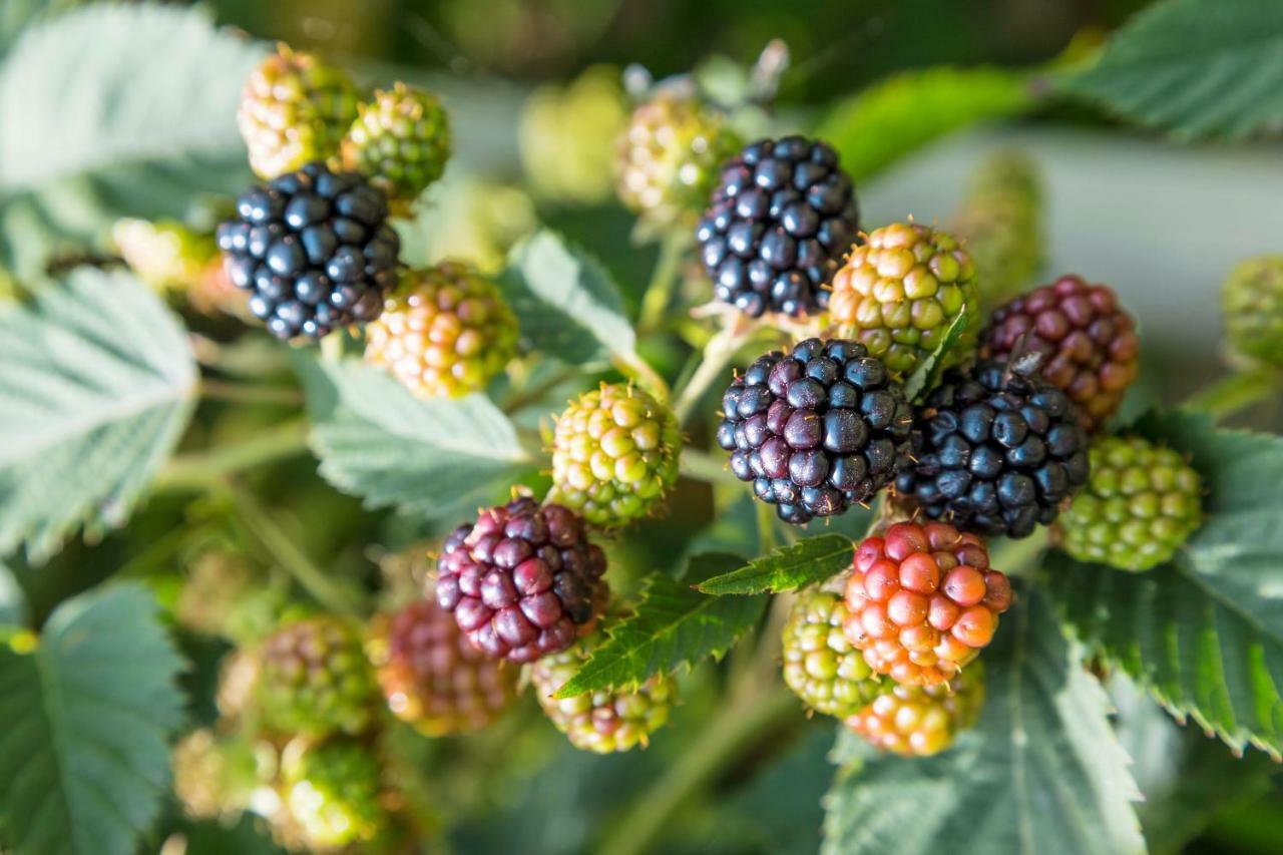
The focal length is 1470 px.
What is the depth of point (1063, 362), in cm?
16.0
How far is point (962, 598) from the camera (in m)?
0.14
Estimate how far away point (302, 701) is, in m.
0.19
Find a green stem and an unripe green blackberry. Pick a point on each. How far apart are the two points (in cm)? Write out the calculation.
Green stem: pixel (234, 457), depth ≈ 21.2 cm
Unripe green blackberry: pixel (1002, 225), depth ≈ 21.0 cm
Offset across the image ≈ 11.5 cm
Depth offset = 21.2 - 21.0 = 0.2 cm
Straight-line distance = √(offset across the image² + depth offset²) = √(11.5² + 0.2²) = 11.5 cm
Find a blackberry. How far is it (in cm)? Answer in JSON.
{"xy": [815, 429], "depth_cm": 14.3}
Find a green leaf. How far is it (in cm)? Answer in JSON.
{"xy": [407, 442], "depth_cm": 18.4}
